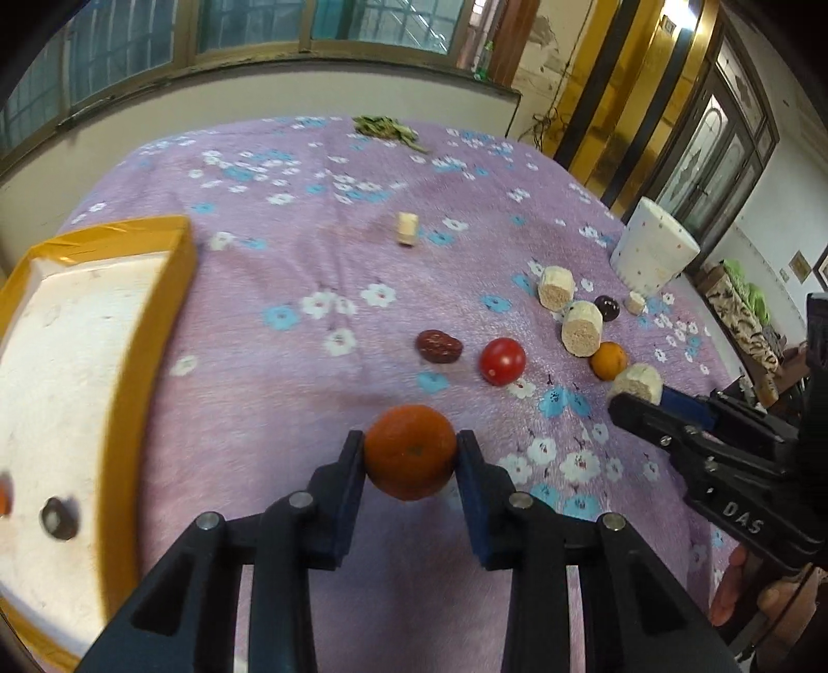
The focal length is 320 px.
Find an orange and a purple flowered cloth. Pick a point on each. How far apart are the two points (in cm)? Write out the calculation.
Orange: at (412, 442), depth ≈ 10.3 cm
Purple flowered cloth: at (306, 309), depth ≈ 20.2 cm
Offset in the image plane ≈ 9.1 cm
Depth offset = 20.2 − 10.3 = 9.9 cm
Straight-line distance = √(offset in the image plane² + depth offset²) = √(9.1² + 9.9²) = 13.4 cm
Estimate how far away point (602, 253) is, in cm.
35.5
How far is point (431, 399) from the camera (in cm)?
18.4
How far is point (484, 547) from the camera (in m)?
0.067
